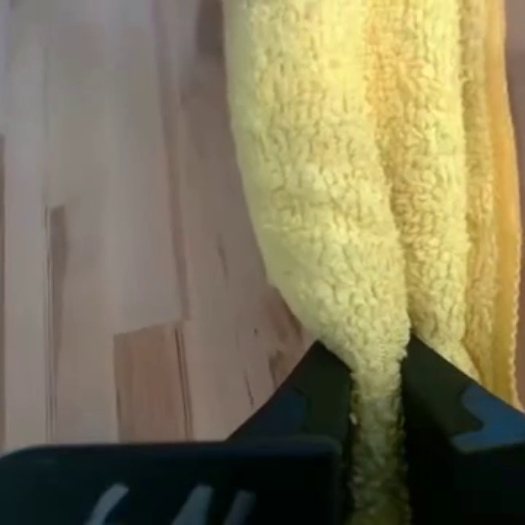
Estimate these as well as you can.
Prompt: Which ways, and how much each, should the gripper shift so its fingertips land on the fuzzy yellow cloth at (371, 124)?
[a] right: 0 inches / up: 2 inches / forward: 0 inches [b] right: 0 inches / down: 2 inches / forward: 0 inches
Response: a

